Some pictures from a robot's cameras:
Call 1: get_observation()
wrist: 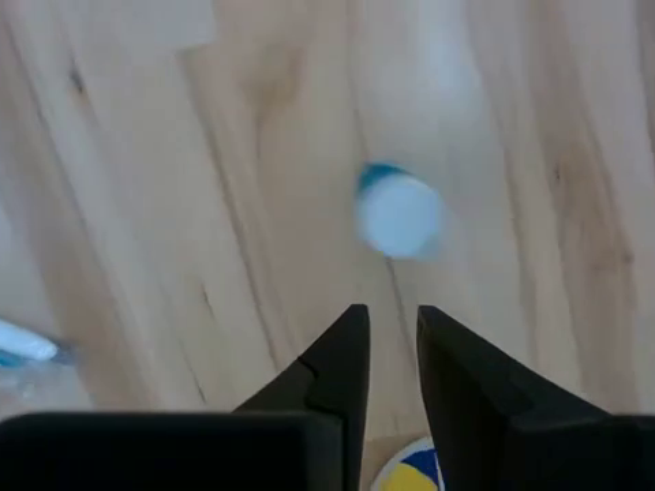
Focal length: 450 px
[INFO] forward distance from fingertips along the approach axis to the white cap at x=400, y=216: 2 cm.
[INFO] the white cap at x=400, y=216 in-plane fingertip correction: 0 cm to the right and 2 cm up.
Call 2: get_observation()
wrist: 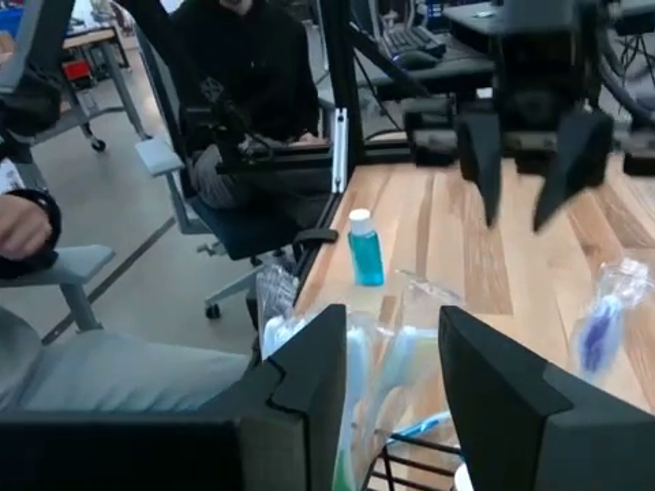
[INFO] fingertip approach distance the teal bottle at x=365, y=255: 36 cm.
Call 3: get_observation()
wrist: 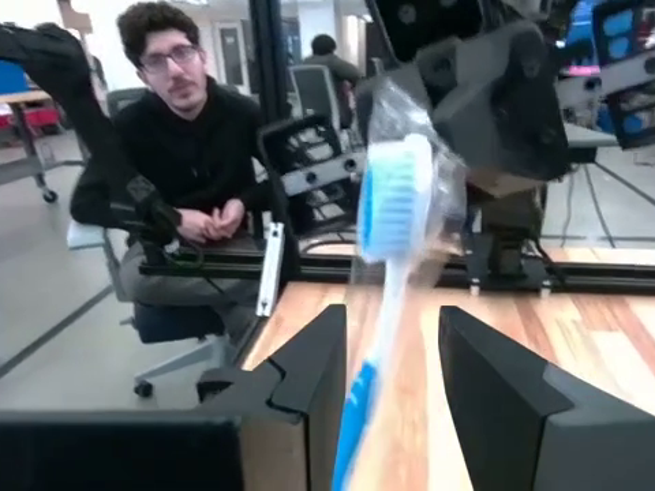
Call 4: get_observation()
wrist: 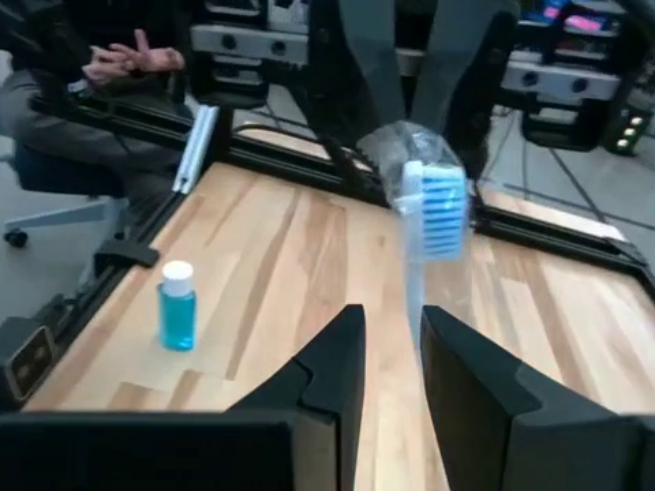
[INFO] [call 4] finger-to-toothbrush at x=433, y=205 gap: 3 cm.
